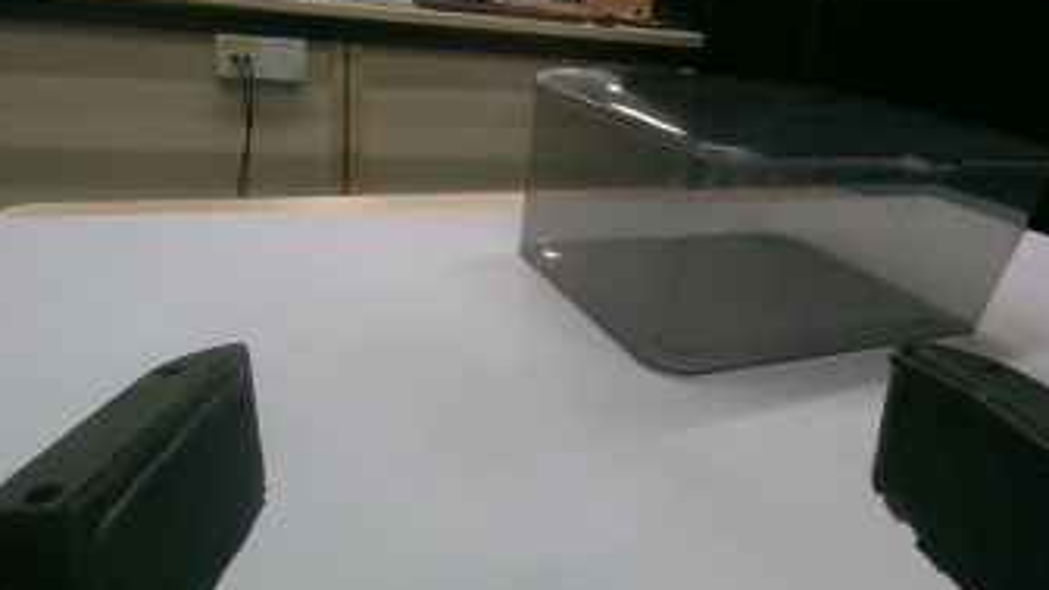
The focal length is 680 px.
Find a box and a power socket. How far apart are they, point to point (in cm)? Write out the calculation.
Box: at (772, 220), depth ≈ 27.3 cm
Power socket: at (257, 57), depth ≈ 131.8 cm
Offset in the image plane ≈ 76.0 cm
Depth offset = 131.8 - 27.3 = 104.5 cm
Straight-line distance = sqrt(offset in the image plane^2 + depth offset^2) = sqrt(76.0^2 + 104.5^2) = 129.2 cm
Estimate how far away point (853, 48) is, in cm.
142.7
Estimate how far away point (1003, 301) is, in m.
0.43
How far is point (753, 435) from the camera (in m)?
0.27
